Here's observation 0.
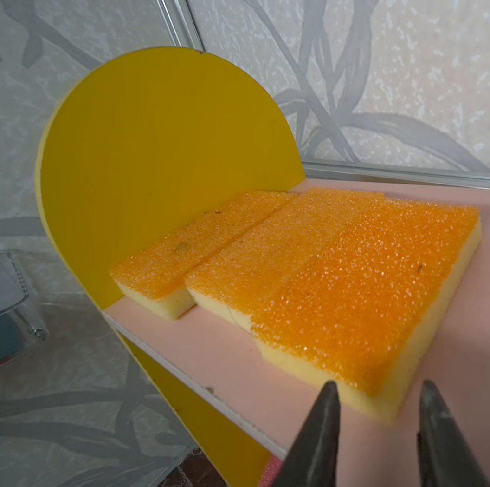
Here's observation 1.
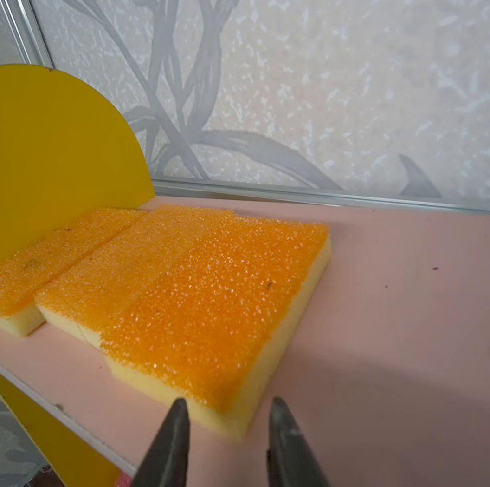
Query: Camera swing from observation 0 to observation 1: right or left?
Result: right
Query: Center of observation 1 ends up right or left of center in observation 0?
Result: right
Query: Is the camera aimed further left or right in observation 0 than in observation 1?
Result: left
